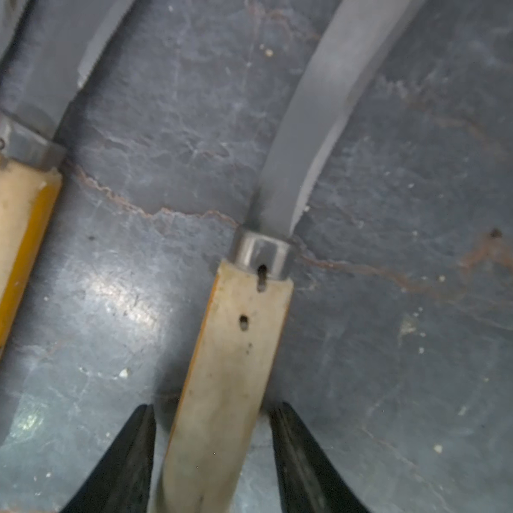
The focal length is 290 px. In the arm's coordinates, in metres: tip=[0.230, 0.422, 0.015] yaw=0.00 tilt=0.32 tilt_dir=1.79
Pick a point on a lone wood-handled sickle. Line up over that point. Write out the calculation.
Lone wood-handled sickle: at (241, 337)
Where the gripper would land: (217, 412)
Offset right in the picture ≈ 0.007 m
Offset up in the picture ≈ 0.035 m
Picture right, in the arm's axes = (cos(yaw), sin(yaw)) = (cos(0.00), sin(0.00)) = (1.000, 0.000)
Picture up, in the arm's axes = (-sin(yaw), cos(yaw)) = (0.000, 1.000)
Move = offset right · picture right + offset up · picture up = 0.007 · (1.000, 0.000) + 0.035 · (0.000, 1.000) = (0.007, 0.035) m
Goal = tip + move = (0.230, 0.422) + (0.007, 0.035) = (0.237, 0.457) m
Distance to move = √(0.007² + 0.035²) = 0.036 m
Lined up already (within 0.02 m)? 0.036 ≥ 0.02, so no
